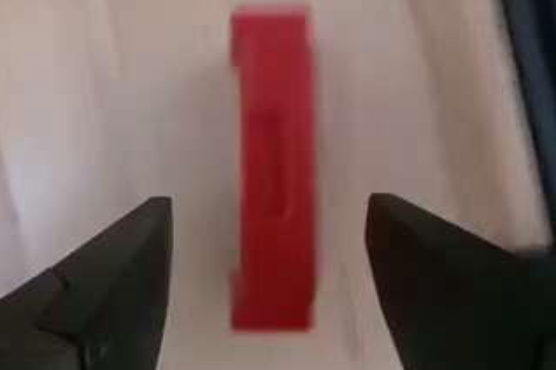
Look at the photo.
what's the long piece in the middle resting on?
it's resting on a pale, flat surface.

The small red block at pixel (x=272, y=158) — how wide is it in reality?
roughly 1.5 centimeters

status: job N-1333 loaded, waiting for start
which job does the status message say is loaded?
the loaded job is N-1333.

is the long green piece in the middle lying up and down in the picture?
it does run up and down in the picture, but it's red, not green.

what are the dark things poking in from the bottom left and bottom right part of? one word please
gripper

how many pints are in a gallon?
8 pints

